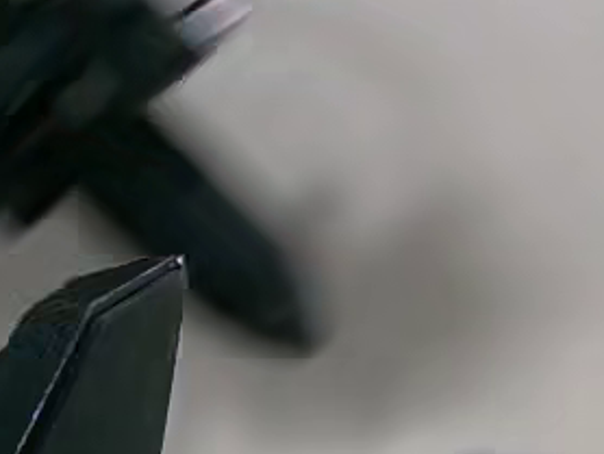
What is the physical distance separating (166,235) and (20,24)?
0.055 metres

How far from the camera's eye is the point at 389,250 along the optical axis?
26.3cm

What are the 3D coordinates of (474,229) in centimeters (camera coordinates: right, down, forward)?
(5.4, 0.1, 26.6)

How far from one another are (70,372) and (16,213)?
0.140 m

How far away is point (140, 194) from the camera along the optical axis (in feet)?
0.636

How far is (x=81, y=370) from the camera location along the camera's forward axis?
74 millimetres

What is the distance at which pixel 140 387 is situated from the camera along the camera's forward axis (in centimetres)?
8.9

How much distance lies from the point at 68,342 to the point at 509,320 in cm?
19.1

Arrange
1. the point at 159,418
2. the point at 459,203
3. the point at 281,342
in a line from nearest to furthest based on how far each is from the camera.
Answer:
the point at 159,418 → the point at 281,342 → the point at 459,203

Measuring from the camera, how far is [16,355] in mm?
76

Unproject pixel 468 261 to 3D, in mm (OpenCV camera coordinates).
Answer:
(51, 10, 260)

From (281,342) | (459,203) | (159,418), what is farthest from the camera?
(459,203)

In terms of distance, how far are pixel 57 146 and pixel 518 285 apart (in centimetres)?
13.8

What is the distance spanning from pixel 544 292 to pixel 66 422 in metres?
0.204

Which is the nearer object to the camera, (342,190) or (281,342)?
(281,342)

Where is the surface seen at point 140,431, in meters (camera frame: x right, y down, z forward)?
(-0.016, 0.020, 0.089)

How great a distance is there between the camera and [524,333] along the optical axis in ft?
0.809

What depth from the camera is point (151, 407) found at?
3.65 inches

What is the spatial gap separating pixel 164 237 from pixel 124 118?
2.8cm

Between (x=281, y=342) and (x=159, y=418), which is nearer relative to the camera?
(x=159, y=418)

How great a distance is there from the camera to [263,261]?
20.0 centimetres

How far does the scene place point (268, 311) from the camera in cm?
20.0
